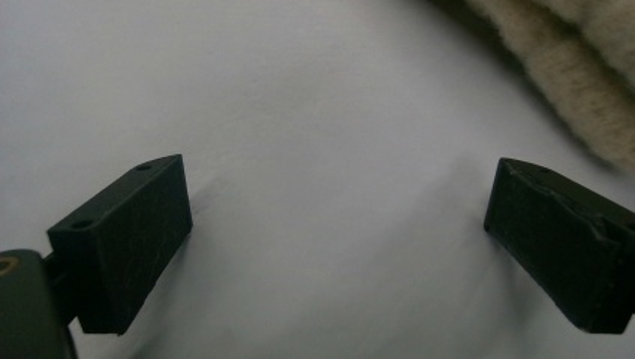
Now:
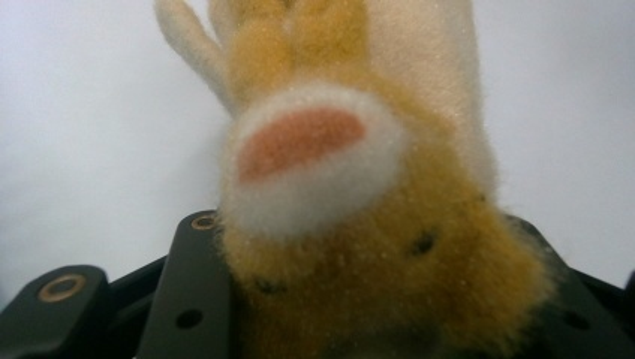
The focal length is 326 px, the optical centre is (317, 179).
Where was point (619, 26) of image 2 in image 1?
out of view
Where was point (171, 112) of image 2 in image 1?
out of view
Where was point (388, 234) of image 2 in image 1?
out of view
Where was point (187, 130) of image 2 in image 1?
out of view
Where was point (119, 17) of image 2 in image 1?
out of view
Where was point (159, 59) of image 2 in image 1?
out of view
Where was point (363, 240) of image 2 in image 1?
out of view
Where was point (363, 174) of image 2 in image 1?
out of view
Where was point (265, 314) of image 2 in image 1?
out of view
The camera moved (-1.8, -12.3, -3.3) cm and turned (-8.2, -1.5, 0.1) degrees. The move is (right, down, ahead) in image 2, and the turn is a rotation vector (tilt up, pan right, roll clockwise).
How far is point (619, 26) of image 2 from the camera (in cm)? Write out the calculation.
In image 1: out of view, so can't triangulate
Depth ≈ 19.0 cm
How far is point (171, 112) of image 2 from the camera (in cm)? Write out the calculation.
In image 1: out of view, so can't triangulate
Depth ≈ 17.8 cm
